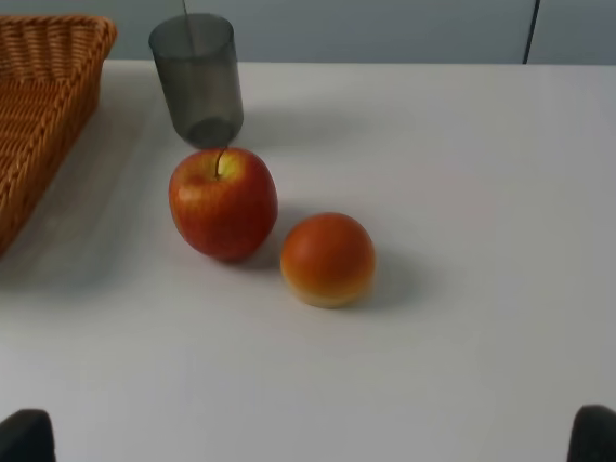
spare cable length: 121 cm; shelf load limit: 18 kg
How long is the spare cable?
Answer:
The spare cable is 121 cm long.
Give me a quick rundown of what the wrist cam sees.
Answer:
A white tabletop holds a red apple with a stem, a round orange-brown item that looks like a bun or fruit, and a dark translucent cup. Part of a brown woven basket shows at the left edge. Black gripper tips are visible in the two bottom corners.
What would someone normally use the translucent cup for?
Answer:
It's normally used for holding drinks.
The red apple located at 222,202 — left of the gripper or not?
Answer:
yes
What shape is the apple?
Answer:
It's roughly round, narrowing a bit toward the bottom.
